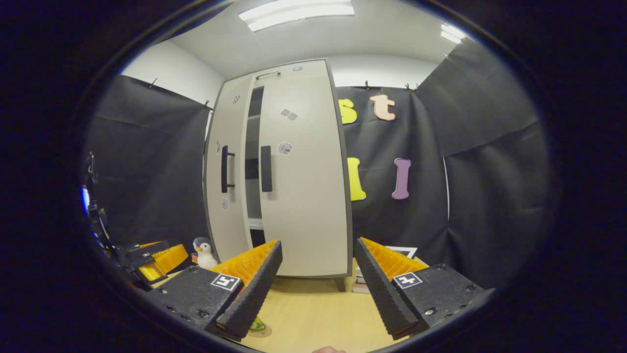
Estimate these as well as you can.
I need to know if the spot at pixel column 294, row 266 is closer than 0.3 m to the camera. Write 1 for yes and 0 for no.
0

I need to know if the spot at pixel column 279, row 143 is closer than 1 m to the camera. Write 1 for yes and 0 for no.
1

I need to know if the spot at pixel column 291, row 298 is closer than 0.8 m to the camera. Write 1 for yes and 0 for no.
1

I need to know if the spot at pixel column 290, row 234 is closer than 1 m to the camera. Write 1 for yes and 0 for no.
1

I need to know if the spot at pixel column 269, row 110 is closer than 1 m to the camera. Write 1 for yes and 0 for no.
1

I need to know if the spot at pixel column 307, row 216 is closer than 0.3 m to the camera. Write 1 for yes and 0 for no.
0

